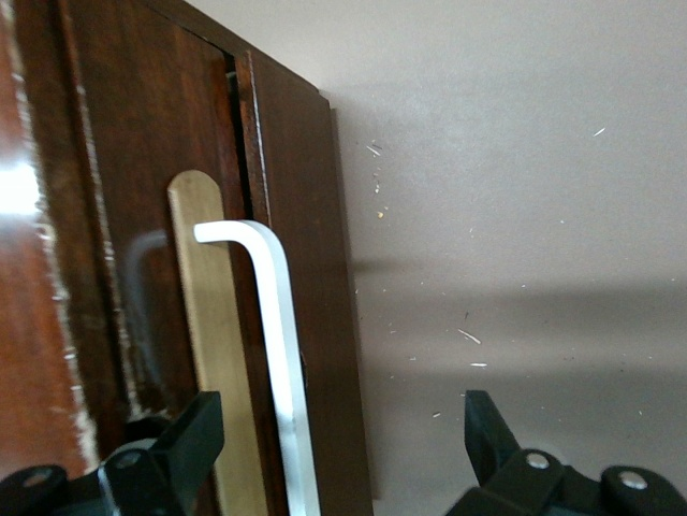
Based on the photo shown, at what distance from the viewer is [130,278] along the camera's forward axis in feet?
0.437

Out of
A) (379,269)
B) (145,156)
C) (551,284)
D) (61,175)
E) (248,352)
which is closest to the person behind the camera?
(61,175)

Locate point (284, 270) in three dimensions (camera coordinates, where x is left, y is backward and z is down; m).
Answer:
(0.024, -0.161, 0.003)

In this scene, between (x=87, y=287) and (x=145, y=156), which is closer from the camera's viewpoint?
(x=87, y=287)

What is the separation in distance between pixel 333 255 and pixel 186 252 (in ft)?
0.439

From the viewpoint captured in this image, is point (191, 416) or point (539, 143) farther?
point (539, 143)

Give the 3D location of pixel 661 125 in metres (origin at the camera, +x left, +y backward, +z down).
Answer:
(-0.181, -0.237, -0.079)

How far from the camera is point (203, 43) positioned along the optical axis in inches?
6.93

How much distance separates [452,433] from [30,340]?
10.56 inches

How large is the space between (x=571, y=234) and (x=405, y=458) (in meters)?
0.202

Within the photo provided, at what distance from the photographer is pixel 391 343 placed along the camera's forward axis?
309 mm

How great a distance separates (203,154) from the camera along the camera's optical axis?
6.74 inches

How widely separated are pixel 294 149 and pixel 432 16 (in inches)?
5.23

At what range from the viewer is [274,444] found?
191mm

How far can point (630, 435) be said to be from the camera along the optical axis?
26.4 centimetres

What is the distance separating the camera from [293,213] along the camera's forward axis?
227 millimetres

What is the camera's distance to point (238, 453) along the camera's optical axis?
6.77 inches

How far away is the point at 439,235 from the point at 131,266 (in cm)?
20.3

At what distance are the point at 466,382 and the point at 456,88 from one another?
200 millimetres

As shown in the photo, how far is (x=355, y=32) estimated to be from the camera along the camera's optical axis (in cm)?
28.6

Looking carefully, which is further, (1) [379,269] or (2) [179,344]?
(1) [379,269]

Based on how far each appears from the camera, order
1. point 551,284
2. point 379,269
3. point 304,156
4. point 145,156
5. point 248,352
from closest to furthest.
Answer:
point 145,156 < point 248,352 < point 304,156 < point 551,284 < point 379,269

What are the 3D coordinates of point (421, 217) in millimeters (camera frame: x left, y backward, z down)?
(-52, -289, -31)
